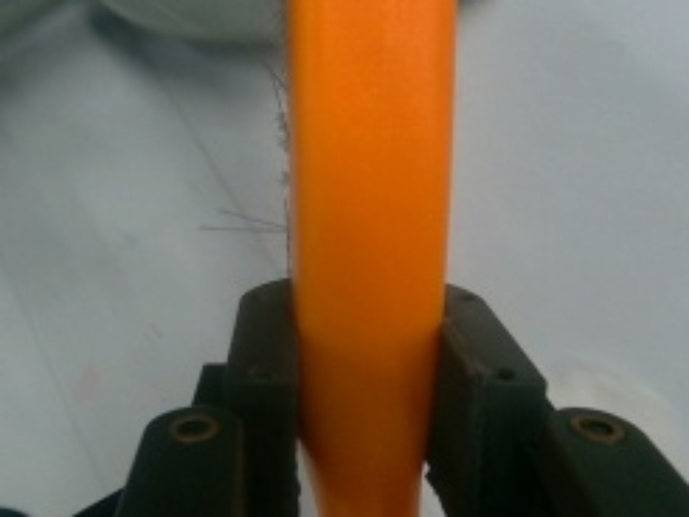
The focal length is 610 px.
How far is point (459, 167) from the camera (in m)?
0.221
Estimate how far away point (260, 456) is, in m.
0.078
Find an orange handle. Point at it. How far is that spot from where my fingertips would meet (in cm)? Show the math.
Where the fingertips would meet: pixel (351, 332), depth ≈ 11.2 cm
Orange handle: pixel (372, 9), depth ≈ 7.8 cm
Forward = object depth - fingertip depth = 7.8 - 11.2 = -3.4 cm
Right of the fingertips ≈ 0.0 cm
Down from the fingertips ≈ -4.3 cm
Distance = sqrt(forward^2 + right^2 + down^2) = sqrt((-3.4)^2 + 0.0^2 + (-4.3)^2) = 5.5 cm
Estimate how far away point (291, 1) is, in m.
0.082
